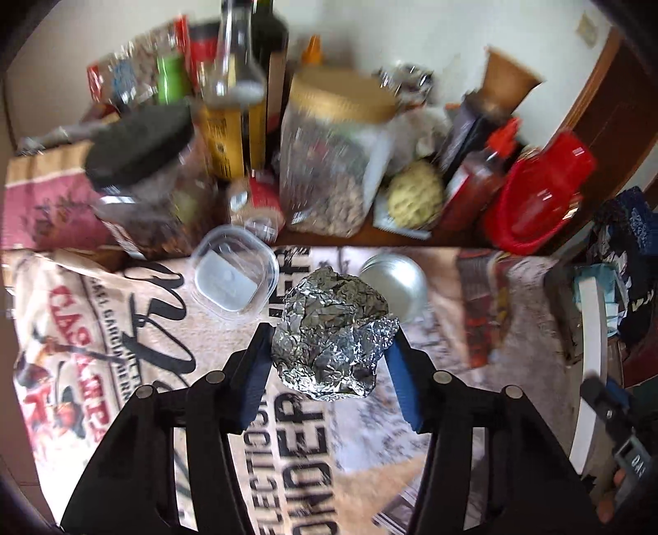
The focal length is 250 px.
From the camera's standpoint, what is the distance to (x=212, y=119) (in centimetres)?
19.1

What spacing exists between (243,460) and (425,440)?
0.158 metres

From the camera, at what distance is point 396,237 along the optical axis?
0.286 m

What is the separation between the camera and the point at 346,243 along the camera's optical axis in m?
0.268

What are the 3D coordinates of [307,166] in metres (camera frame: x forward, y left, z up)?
(0.197, 0.018, 0.081)

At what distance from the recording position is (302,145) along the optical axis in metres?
0.179

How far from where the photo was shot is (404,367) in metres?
0.082

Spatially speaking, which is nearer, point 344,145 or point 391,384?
point 344,145

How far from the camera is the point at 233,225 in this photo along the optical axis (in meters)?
0.209

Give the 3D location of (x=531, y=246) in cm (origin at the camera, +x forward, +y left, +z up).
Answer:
(23.4, -24.5, 2.2)

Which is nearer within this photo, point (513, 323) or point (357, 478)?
point (357, 478)

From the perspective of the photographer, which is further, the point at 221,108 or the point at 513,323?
the point at 513,323

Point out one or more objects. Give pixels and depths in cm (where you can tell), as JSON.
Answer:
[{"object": "clear plastic tub", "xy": [235, 284]}, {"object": "crumpled foil ball", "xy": [329, 338], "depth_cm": 9.1}, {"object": "sauce bottle", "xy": [481, 181], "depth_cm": 24.5}, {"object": "metal lid", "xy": [395, 284], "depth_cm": 24.2}, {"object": "newspaper-covered table", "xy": [123, 329], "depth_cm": 17.6}]

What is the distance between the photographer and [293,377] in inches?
3.59

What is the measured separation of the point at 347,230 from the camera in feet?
0.869

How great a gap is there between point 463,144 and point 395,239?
0.511ft

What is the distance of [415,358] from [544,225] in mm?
269

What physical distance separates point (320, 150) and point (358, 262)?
117mm
